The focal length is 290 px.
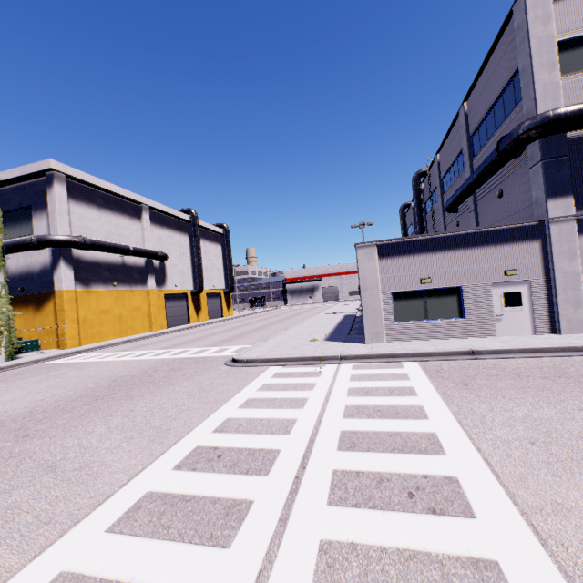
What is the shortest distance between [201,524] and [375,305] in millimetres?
11740

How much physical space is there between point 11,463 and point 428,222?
3815 cm

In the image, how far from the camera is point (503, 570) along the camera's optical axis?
116 inches

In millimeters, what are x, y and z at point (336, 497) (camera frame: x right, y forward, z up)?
(650, 4203, -2975)

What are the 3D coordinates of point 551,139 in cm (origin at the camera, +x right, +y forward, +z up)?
(1096, 1229, 639)

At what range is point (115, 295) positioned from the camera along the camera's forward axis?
2978 cm

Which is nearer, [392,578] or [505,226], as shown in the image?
[392,578]

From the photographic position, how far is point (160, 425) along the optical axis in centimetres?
736

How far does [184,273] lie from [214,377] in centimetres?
3288

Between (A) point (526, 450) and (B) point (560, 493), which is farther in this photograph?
(A) point (526, 450)

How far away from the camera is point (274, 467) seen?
5090 millimetres

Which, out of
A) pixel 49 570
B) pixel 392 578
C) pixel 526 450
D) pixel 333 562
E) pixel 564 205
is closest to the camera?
pixel 392 578

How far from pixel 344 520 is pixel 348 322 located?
68.5ft

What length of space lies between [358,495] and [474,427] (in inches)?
123

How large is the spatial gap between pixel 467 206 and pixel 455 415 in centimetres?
2030

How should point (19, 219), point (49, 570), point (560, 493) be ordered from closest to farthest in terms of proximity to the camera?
point (49, 570)
point (560, 493)
point (19, 219)

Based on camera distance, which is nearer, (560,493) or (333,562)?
(333,562)

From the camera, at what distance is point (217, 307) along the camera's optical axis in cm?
5031

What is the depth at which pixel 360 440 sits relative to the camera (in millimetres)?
5738

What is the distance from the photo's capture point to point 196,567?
10.8 feet

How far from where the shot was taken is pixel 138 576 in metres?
3.26

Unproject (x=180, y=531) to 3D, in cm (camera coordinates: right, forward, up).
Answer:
(-146, 385, -317)

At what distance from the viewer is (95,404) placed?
31.6 ft
